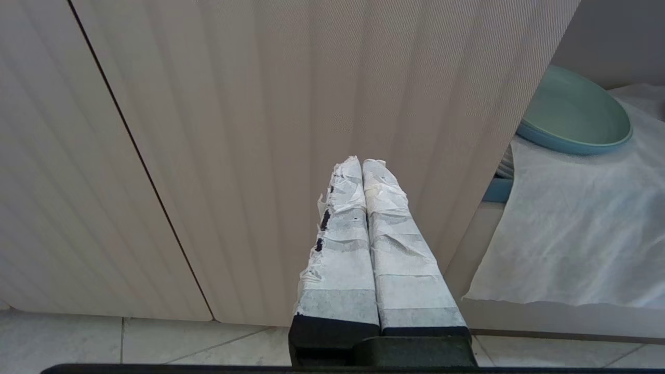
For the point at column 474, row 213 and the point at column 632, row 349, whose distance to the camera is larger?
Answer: The point at column 632, row 349.
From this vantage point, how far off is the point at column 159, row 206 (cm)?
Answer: Roughly 44.8 cm.
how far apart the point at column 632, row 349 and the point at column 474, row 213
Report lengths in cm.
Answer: Roughly 61.5 cm.
